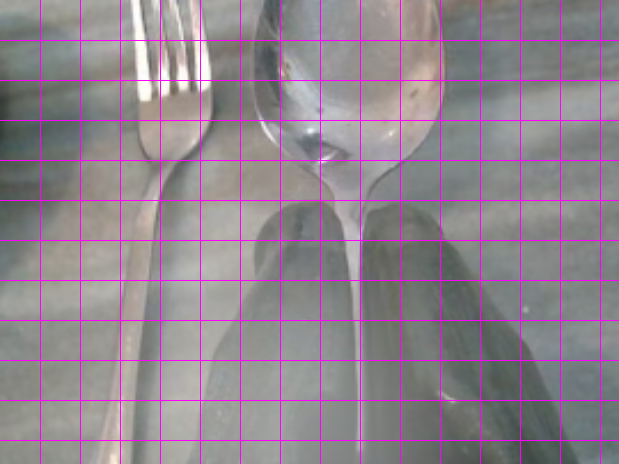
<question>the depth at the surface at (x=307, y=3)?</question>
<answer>12.2 cm</answer>
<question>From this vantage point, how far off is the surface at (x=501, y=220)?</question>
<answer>11.7 cm</answer>
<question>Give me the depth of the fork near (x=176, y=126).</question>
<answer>14.7 cm</answer>
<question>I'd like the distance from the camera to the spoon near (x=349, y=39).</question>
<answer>12.2 cm</answer>
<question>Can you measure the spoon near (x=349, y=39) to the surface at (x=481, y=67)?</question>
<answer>3.8 cm</answer>
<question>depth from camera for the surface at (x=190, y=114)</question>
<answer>14.8 cm</answer>
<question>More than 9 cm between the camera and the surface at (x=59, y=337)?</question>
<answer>Yes</answer>
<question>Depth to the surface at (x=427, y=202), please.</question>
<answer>12.2 cm</answer>
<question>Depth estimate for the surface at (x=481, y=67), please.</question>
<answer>13.8 cm</answer>
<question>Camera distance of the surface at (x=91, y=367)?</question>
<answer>11.9 cm</answer>
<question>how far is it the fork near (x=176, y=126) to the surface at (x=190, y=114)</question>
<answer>0.5 cm</answer>
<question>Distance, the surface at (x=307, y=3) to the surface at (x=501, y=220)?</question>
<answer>6.3 cm</answer>
